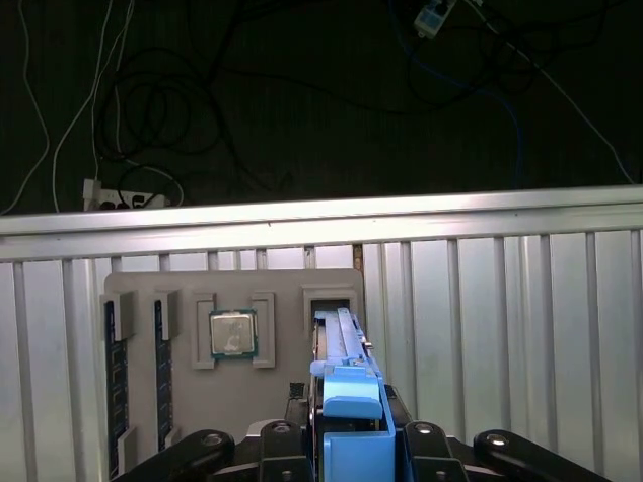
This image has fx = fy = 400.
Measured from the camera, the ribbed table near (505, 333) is 33.9 centimetres away.
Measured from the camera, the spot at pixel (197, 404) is 32.0 centimetres away.
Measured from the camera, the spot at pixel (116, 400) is 30.4 centimetres away.
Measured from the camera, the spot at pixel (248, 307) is 31.5 centimetres away.
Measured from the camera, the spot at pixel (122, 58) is 116.4 centimetres away.
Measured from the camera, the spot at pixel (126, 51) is 116.3 centimetres away.
